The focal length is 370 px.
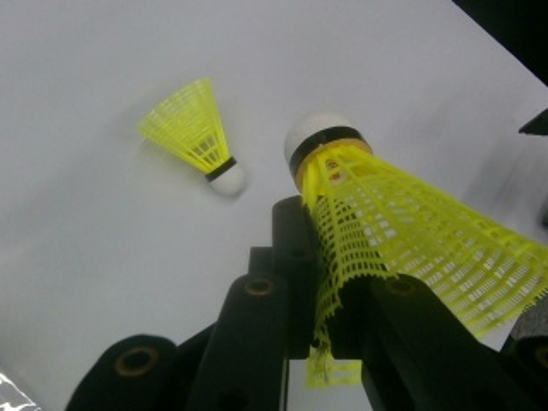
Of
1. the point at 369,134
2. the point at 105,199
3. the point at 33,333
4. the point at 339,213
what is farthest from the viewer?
the point at 369,134

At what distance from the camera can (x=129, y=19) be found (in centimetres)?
32.2

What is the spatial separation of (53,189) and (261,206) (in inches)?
5.94

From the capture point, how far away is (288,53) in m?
0.355

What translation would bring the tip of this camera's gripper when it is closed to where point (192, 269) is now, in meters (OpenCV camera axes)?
(-0.068, 0.039, 0.155)

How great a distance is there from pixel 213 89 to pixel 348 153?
0.249 m

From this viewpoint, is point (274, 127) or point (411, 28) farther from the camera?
point (411, 28)

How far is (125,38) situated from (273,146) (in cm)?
15.6

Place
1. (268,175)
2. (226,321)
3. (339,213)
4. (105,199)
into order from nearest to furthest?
(226,321) < (339,213) < (105,199) < (268,175)

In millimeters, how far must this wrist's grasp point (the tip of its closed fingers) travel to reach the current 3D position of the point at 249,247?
174

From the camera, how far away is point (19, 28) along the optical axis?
0.292m

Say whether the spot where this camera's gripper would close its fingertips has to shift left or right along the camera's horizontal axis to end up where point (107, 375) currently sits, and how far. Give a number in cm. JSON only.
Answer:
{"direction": "left", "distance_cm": 3.4}

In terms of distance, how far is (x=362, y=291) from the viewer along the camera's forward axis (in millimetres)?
77

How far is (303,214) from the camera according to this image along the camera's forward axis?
97 millimetres

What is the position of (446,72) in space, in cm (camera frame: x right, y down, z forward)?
(18.5, -14.3, 39.9)

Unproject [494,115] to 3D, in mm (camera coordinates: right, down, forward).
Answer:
(236, -96, 396)

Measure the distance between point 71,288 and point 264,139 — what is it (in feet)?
0.604

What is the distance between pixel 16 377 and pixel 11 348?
18 mm

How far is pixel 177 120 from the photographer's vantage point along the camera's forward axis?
9.85 inches

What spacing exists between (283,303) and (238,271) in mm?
213

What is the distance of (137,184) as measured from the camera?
27.9 centimetres

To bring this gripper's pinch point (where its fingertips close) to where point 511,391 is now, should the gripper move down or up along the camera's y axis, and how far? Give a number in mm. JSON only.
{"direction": "down", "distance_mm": 17}

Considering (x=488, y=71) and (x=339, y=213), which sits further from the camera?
(x=488, y=71)

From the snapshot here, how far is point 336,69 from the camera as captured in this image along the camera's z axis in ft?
1.191

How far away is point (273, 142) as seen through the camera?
0.319 meters

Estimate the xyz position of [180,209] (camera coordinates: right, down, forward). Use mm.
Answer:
(-71, 3, 281)

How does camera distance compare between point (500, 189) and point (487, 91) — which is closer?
point (500, 189)
